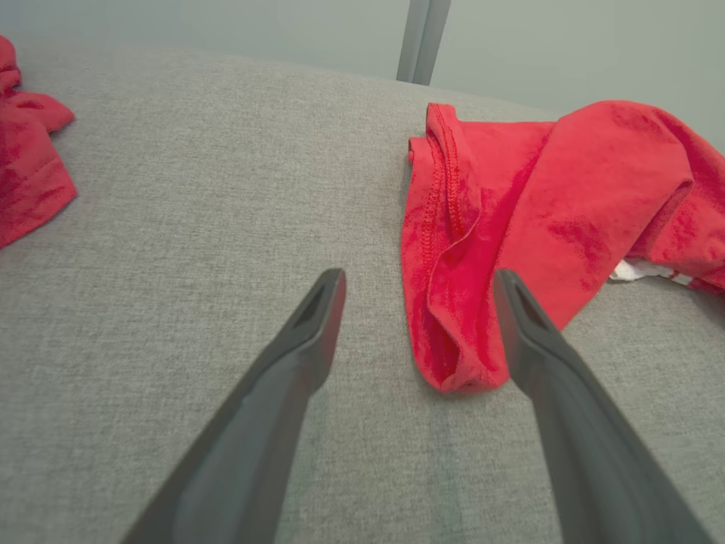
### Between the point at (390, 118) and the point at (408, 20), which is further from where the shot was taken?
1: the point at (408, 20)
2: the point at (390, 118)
1

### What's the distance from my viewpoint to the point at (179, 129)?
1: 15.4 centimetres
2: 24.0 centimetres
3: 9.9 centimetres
2

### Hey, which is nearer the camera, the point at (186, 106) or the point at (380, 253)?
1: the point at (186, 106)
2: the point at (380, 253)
2

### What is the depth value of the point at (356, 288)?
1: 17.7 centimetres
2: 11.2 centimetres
1

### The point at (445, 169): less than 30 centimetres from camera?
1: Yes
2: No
1

